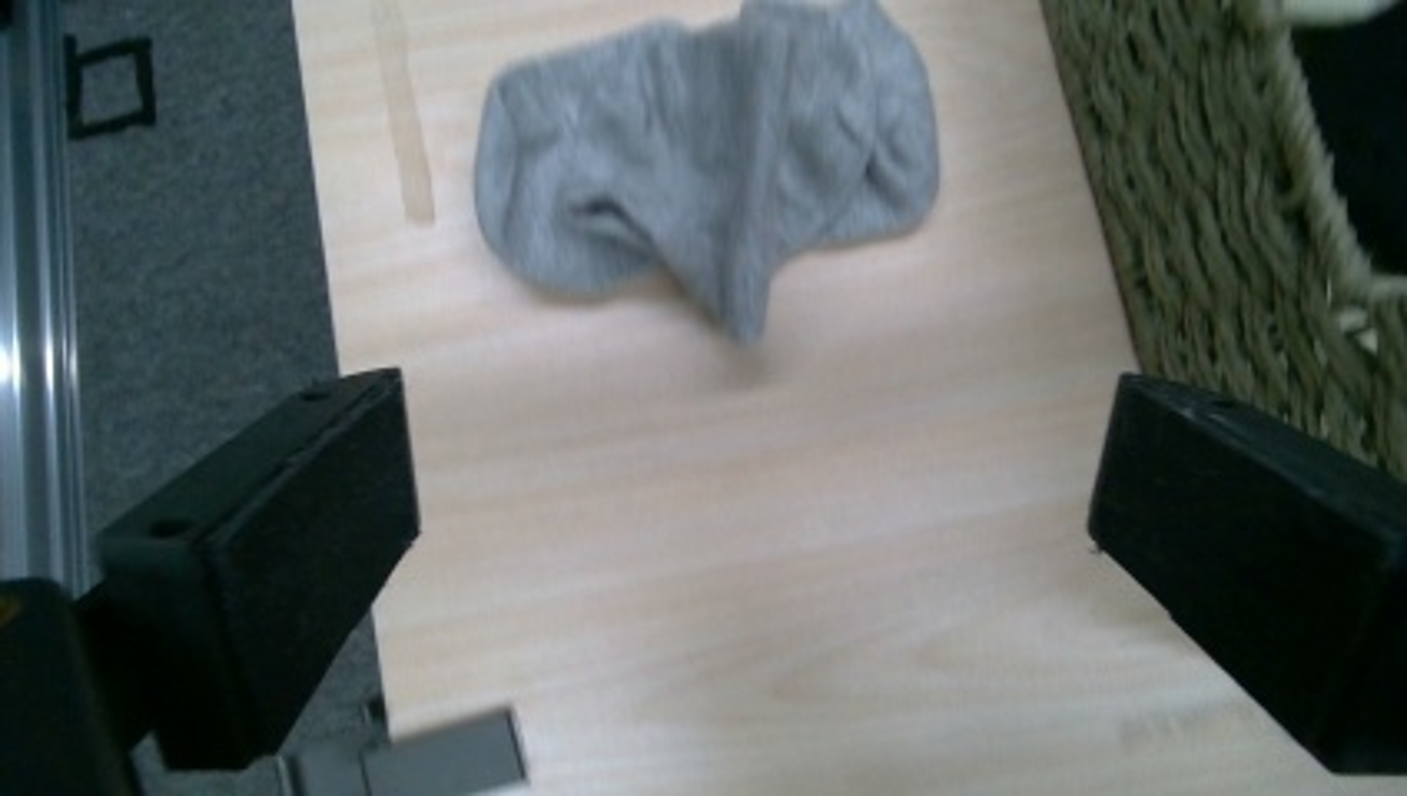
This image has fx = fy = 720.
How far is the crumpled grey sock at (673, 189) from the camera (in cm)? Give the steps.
True span ~ 14.3 cm
Edge pixels: (484, 234), (933, 129)
Apparent span = sqrt((933 - 484)**2 + (234 - 129)**2) = 461 px
Depth = focal length * true span / apparent span = 720 * 14.3 / 461 = 22.3 cm
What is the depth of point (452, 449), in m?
0.218
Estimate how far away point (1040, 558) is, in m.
0.211
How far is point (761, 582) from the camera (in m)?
0.212
